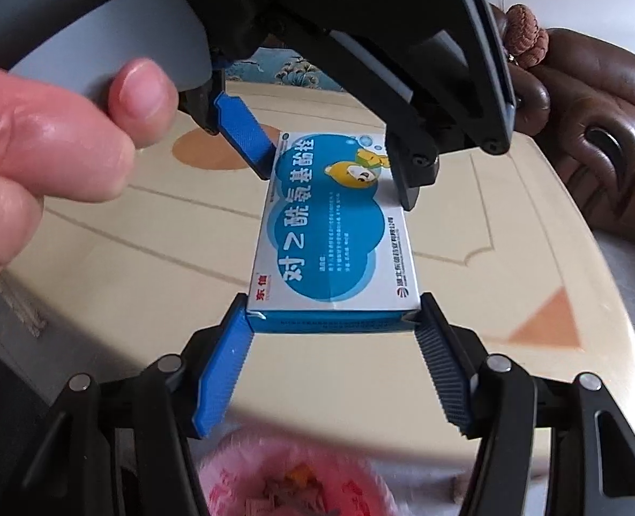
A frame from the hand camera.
Question: Say whether the box located at (x=331, y=239) sits closer to the lens than the surface at (x=426, y=383) does.
Answer: Yes

Question: Say whether the surface at (x=541, y=20) sits closer to the lens than the surface at (x=398, y=358) does.
Answer: No

Question: Say whether the surface at (x=526, y=423) sits closer to the lens than the surface at (x=300, y=347) does.
Answer: Yes

Question: Say whether the surface at (x=536, y=170) sits closer to the lens than the surface at (x=596, y=276) does.
Answer: No

Question: Distance of the box located at (x=331, y=239) relative to the surface at (x=526, y=423)? (Unit: cm)
Answer: Roughly 9.4 cm

Question: Measure the straight-line distance from the surface at (x=596, y=276) to the surface at (x=426, y=383). (Unit: cm)
Answer: Roughly 30.9 cm

